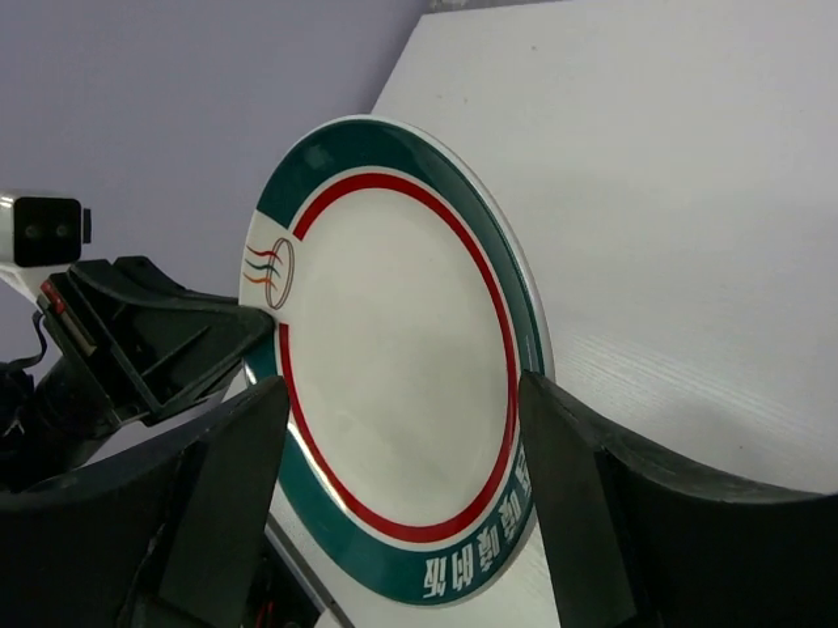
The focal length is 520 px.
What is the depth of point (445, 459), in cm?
20.8
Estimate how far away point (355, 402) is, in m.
0.248
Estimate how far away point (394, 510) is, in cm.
23.0
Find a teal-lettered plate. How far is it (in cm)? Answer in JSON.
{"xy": [385, 262], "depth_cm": 22.1}
